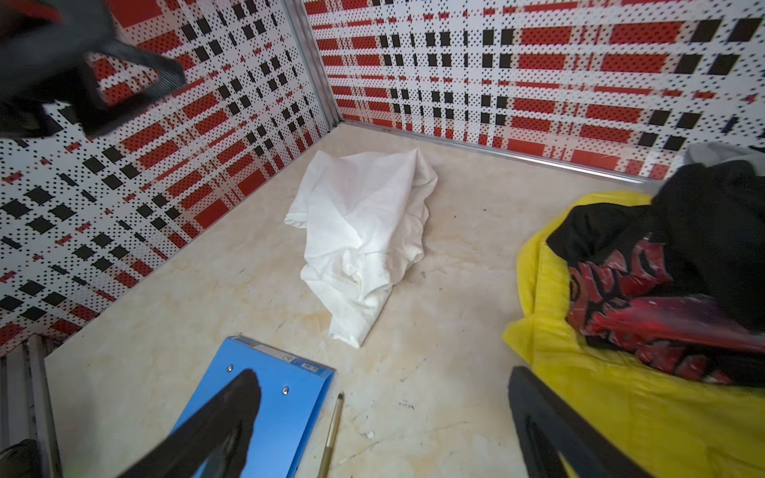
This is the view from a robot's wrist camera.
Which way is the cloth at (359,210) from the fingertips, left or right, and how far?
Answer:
Left 0.032 metres
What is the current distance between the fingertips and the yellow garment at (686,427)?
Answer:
Roughly 0.230 metres
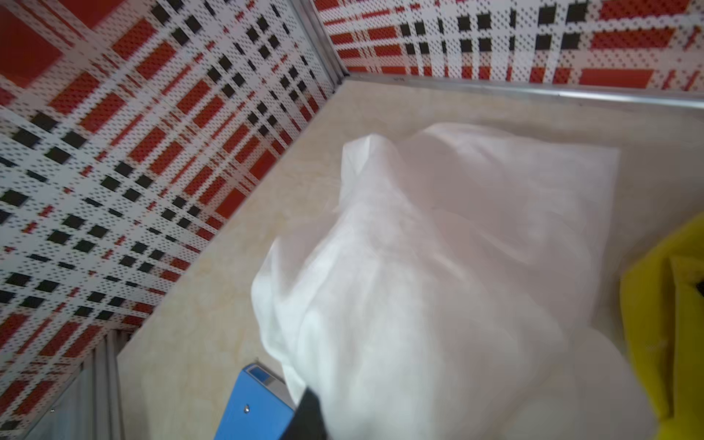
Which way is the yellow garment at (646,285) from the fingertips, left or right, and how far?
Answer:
Right 0.231 metres
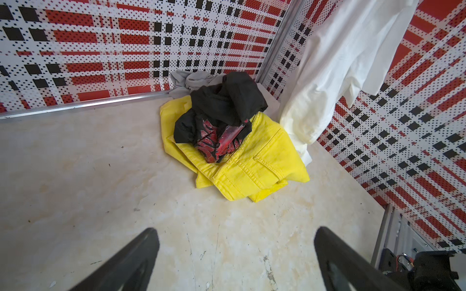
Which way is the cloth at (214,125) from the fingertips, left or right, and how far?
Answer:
Left 0.045 metres
